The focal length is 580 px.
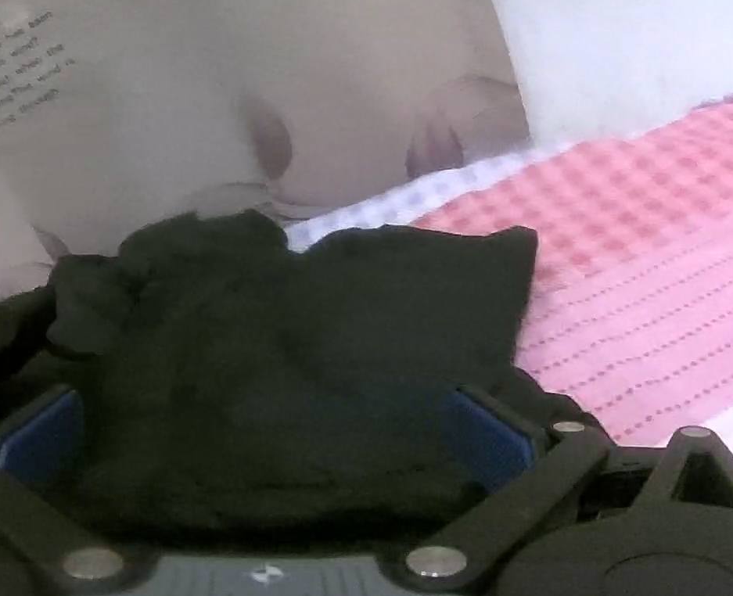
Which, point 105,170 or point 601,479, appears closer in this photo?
point 601,479

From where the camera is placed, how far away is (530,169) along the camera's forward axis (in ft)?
1.576

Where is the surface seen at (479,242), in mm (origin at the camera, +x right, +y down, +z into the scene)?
(71, -34, 366)

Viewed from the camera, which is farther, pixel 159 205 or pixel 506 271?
pixel 159 205

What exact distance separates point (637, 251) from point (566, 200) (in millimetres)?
90

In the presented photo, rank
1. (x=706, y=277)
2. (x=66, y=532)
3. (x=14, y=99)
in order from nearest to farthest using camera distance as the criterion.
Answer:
(x=66, y=532) → (x=706, y=277) → (x=14, y=99)

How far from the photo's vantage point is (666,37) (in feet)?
1.439

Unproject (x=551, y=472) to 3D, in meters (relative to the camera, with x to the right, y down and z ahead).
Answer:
(0.028, 0.026, 0.082)

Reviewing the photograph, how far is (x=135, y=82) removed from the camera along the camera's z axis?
0.448m

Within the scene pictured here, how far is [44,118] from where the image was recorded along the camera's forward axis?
1.488 ft

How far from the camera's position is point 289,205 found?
1.720 feet

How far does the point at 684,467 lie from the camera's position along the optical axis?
0.273 ft

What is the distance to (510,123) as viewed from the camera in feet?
1.577

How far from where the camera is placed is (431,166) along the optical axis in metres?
0.500

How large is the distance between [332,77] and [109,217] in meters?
0.251

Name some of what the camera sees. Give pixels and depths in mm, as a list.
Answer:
- pink bedcover [703,278]: 305 mm

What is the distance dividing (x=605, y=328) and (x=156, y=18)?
1.318 ft
